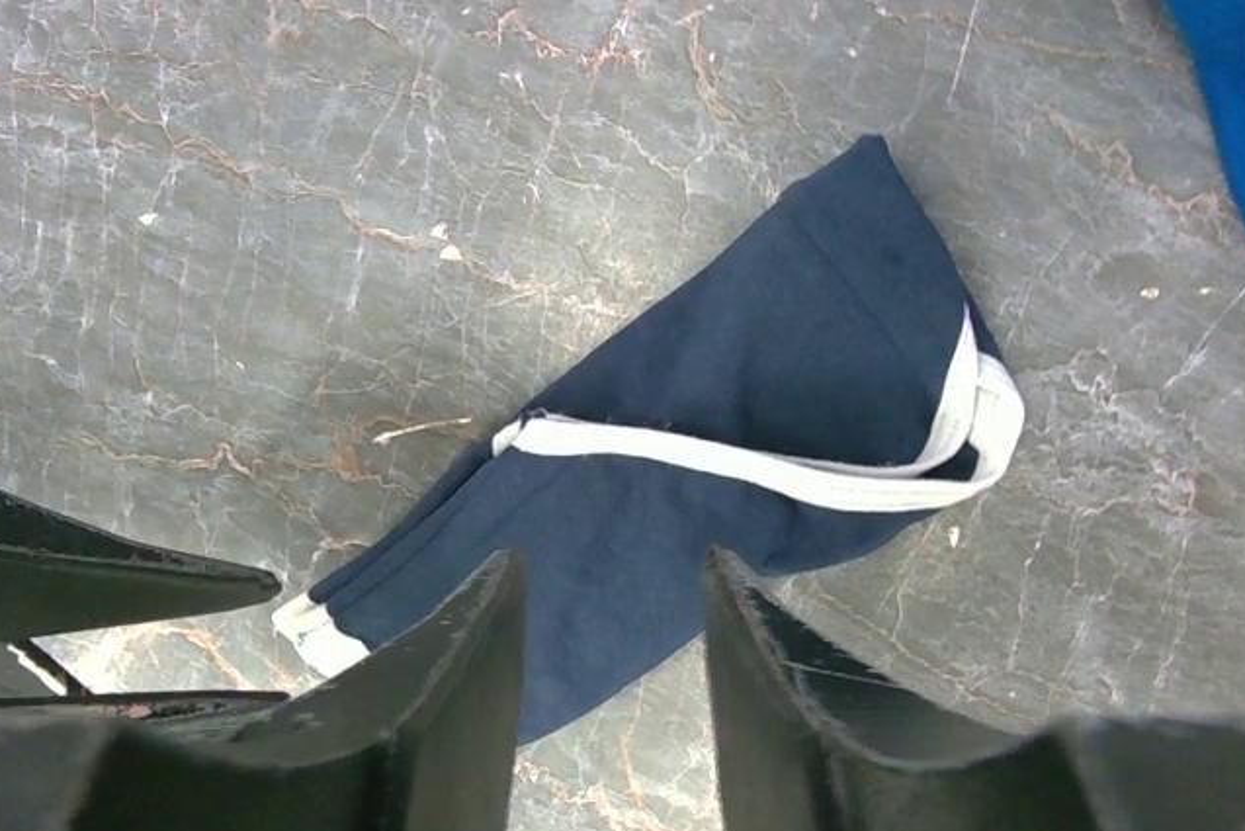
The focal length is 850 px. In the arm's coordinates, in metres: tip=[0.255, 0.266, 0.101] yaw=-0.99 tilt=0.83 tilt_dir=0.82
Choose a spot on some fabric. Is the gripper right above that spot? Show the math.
Fabric: pixel (790, 411)
Where the gripper would land: (693, 509)
Error right in the picture ≈ 0.025 m
Error up in the picture ≈ 0.025 m
Picture right, in the arm's axes = (cos(yaw), sin(yaw)) = (cos(-0.99), sin(-0.99)) = (0.549, -0.836)
Picture up, in the arm's axes = (-sin(yaw), cos(yaw)) = (0.836, 0.549)
Move = error right × picture right + error up × picture up = 0.025 × (0.549, -0.836) + 0.025 × (0.836, 0.549) = (0.035, -0.007) m
New position = tip + move = (0.255, 0.266) + (0.035, -0.007) = (0.290, 0.259) m
Distance to move = √(0.035² + (-0.007)²) = 0.036 m
Lined up (within 0.02 m)? 0.036 ≥ 0.02, so no
